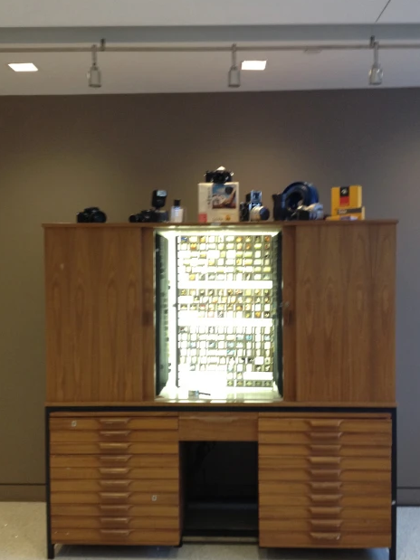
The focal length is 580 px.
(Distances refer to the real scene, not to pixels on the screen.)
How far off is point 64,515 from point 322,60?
9.52 feet

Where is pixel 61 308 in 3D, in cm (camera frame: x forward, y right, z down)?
(315, -81, 16)

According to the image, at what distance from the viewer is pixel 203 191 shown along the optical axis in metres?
3.22

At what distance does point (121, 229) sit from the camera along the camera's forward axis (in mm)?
3131

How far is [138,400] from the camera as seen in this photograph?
3117mm

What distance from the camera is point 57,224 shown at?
10.3 ft

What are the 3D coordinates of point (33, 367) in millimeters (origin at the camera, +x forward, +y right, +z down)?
(3899, -1191, 595)

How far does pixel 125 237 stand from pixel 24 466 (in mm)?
1860

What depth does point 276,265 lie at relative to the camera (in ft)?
10.6

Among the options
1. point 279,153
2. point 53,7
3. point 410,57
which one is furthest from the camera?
point 279,153

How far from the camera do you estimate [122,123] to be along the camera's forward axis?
3.87 metres

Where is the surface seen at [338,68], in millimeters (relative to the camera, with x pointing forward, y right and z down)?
(3415, 762, -1250)

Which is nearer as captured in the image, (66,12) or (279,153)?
(66,12)

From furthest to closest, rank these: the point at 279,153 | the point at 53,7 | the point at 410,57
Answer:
the point at 279,153 → the point at 410,57 → the point at 53,7

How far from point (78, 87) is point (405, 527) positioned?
3430 mm

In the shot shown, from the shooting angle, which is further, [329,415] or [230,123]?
[230,123]

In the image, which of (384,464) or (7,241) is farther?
(7,241)

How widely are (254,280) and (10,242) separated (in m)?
1.72

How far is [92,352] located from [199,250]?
856 mm

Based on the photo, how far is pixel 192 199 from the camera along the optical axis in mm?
3852

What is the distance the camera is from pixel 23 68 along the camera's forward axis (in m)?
3.38

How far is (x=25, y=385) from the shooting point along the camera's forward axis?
390 cm

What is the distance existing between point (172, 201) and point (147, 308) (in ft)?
3.22
